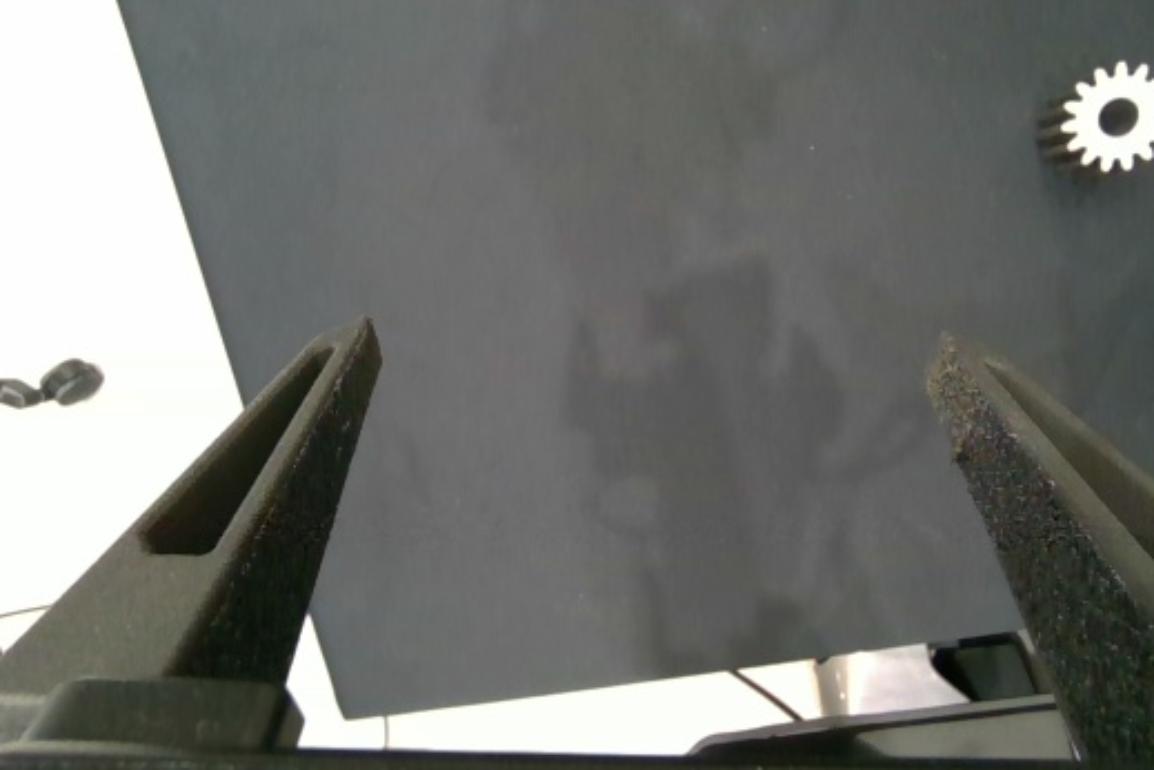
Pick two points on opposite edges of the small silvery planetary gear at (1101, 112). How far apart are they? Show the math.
True size ≈ 4.1 cm
Edge pixels: (1077, 85), (1144, 159)
Apparent size = √((1144 − 1077)² + (159 − 85)²) = 100 px
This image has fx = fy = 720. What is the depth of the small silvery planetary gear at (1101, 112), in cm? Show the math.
Distance = focal length × true size ÷ apparent size = 720 × 4.1 ÷ 100 = 29.5 cm
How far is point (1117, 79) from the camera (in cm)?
28.8
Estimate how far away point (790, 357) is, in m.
0.35
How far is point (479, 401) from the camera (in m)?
0.38
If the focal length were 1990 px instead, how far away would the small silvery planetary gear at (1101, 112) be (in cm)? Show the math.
Distance = focal length × true size ÷ apparent size = 1990 × 4.1 ÷ 100 = 81.6 cm
